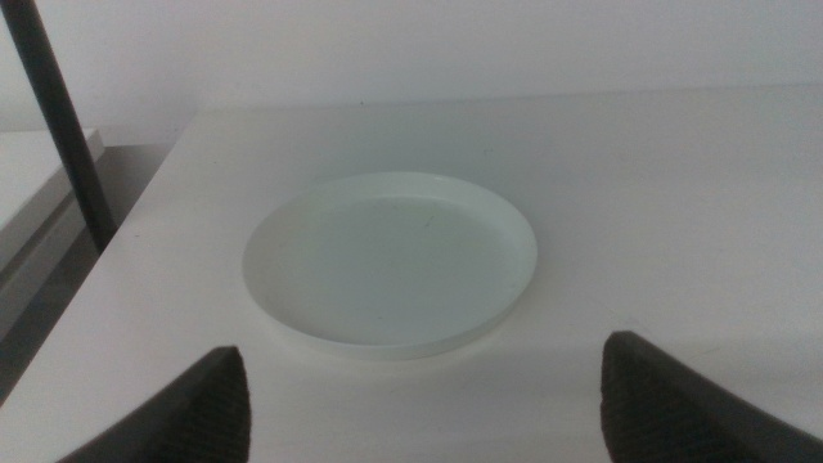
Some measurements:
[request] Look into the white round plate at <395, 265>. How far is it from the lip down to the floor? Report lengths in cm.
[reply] Roughly 1.6 cm.
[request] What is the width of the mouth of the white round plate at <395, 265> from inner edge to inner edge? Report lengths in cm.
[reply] Roughly 17.8 cm.
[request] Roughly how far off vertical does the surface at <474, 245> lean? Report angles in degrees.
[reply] Roughly 88°.
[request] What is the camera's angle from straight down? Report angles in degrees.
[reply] Roughly 57°.
